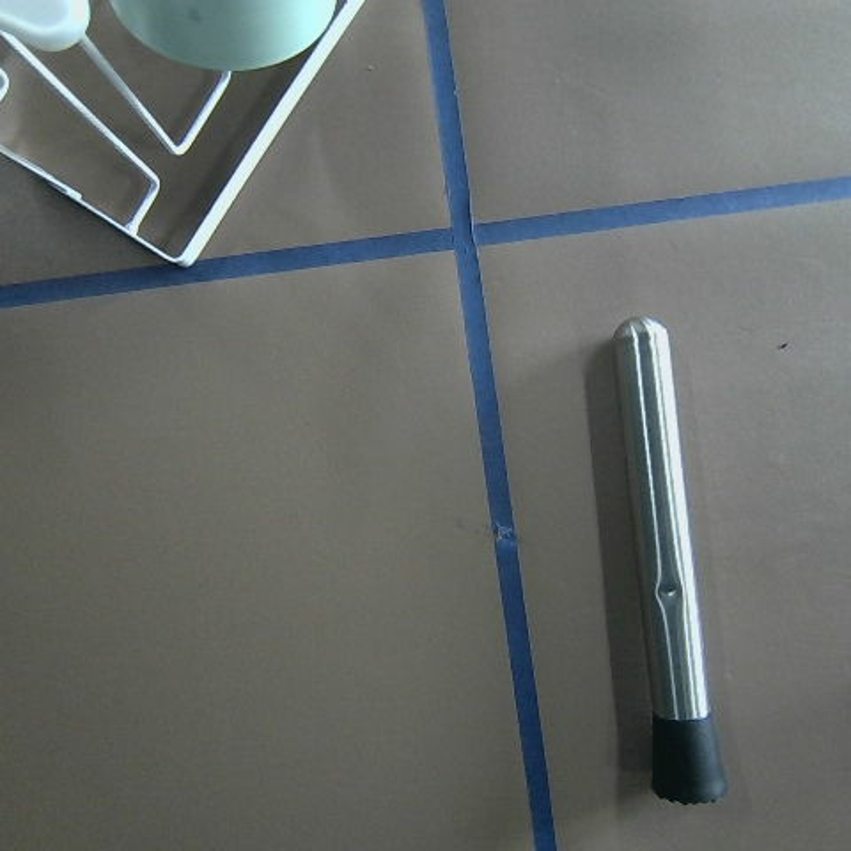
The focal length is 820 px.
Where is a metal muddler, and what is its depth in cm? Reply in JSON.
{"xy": [688, 775], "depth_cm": 35.2}
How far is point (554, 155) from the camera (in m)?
0.366
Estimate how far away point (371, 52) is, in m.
0.362
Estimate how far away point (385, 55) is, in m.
0.362
